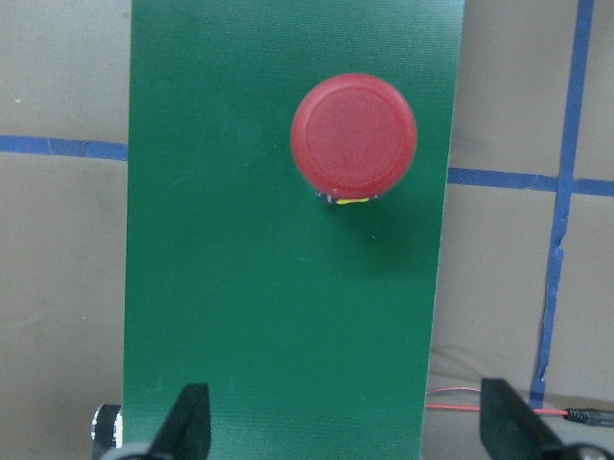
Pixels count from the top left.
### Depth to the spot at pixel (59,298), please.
About 28.5 cm

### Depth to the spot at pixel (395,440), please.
About 22.4 cm

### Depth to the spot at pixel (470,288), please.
About 29.1 cm

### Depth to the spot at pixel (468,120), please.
About 27.9 cm

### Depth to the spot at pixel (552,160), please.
About 28.2 cm

